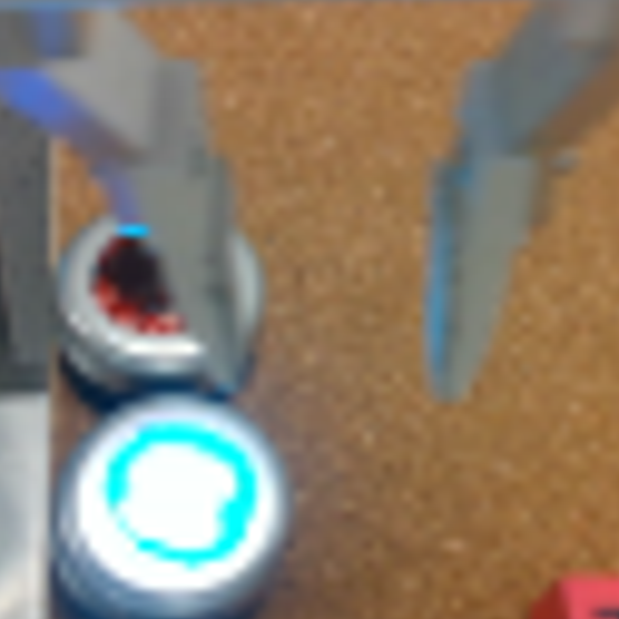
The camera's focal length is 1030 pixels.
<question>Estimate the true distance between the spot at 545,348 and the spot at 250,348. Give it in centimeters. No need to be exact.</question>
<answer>Estimated: 12 centimetres.</answer>
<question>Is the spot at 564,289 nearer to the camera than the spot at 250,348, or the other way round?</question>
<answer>The spot at 250,348 is the nearer one.</answer>
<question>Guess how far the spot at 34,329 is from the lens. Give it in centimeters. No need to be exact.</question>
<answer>I'd say 174 centimetres.</answer>
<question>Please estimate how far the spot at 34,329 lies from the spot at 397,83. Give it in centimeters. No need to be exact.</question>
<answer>About 139 centimetres apart.</answer>
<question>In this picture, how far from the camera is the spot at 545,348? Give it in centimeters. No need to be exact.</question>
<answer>Somewhere near 39 centimetres.</answer>
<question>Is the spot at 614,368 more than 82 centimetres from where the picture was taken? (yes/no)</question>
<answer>No</answer>
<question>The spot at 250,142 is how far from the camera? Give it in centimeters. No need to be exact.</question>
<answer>43 centimetres from the camera.</answer>
